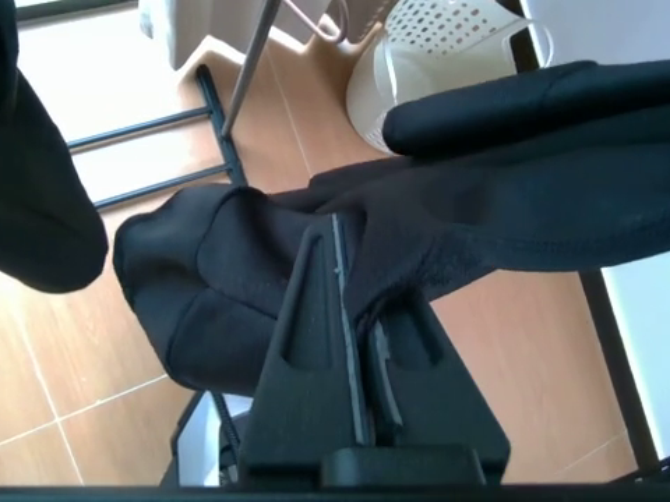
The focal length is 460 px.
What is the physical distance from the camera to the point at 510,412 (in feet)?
4.703

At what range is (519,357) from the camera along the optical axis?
1454 millimetres

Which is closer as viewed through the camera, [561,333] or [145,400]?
[145,400]

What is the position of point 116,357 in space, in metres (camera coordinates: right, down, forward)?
(-0.542, 0.264, 1.094)

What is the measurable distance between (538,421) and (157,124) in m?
1.434

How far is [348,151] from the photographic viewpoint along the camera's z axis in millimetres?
1291

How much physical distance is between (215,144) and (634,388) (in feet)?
4.897

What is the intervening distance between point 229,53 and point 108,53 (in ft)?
0.997

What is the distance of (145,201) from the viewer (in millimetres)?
1118

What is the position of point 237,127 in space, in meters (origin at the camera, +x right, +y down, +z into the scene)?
(-0.260, -0.331, 1.197)

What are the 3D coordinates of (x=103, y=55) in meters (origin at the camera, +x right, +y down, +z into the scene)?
(-0.582, -0.495, 1.107)

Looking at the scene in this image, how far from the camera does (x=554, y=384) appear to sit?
4.887 feet

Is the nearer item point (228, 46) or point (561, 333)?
point (228, 46)

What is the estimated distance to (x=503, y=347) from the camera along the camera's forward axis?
56.57 inches

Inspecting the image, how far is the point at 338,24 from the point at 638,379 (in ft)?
4.650

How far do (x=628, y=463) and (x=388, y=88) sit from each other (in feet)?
4.874

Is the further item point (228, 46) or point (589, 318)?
point (589, 318)

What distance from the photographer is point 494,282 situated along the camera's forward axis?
1455 millimetres

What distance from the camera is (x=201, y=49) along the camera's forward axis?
1.166m

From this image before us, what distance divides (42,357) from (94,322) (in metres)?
0.139

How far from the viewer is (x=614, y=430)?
1555 millimetres
